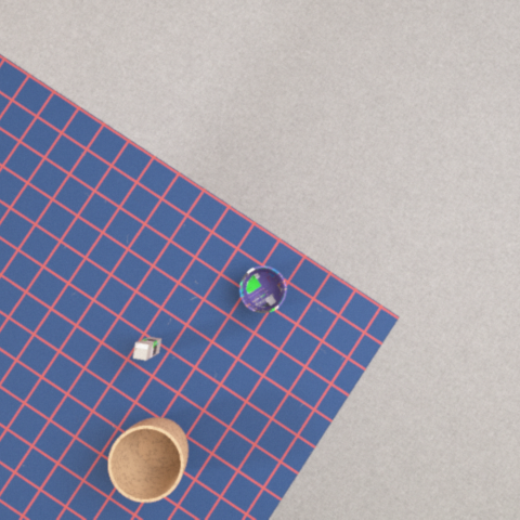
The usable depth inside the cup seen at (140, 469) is 8.6 cm.
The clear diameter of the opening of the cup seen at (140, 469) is 8.4 cm.
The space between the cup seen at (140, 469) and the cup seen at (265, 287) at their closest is 17.7 cm.
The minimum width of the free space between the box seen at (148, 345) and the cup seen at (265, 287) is 12.6 cm.
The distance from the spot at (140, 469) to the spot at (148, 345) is 17.8 cm.
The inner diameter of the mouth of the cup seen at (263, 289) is 5.7 cm.
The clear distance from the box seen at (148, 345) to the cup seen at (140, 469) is 7.7 cm.
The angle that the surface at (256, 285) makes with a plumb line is 90°.
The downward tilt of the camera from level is 87°.
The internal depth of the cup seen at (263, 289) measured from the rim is 4.2 cm.
